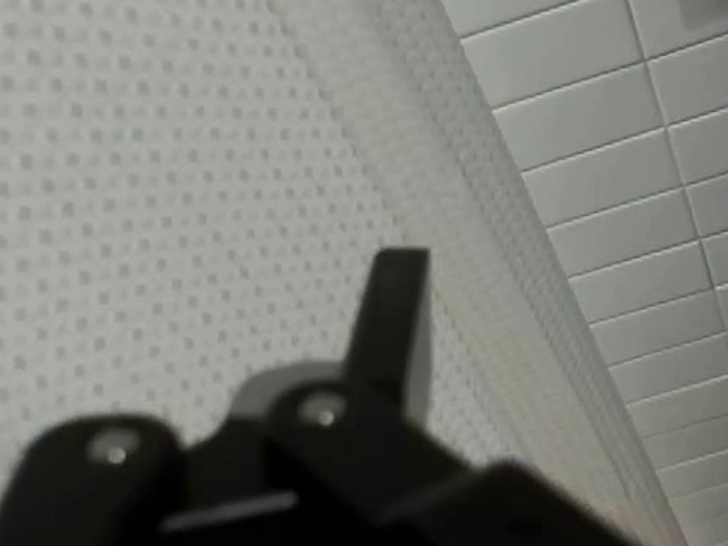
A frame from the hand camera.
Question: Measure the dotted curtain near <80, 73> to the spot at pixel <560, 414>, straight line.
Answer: Approximately 47.1 cm

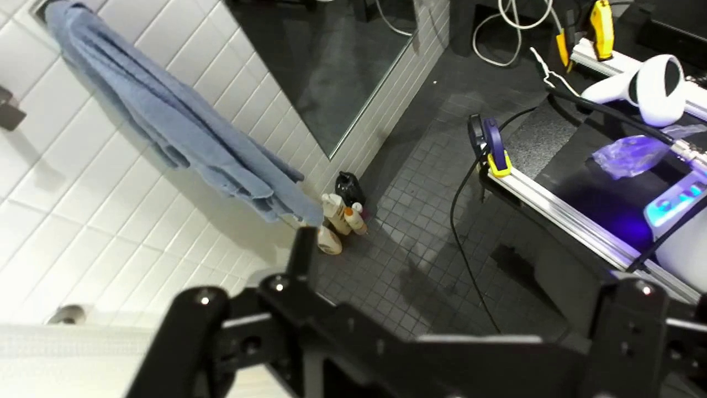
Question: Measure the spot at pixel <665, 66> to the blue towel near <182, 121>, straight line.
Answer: Approximately 73.8 cm

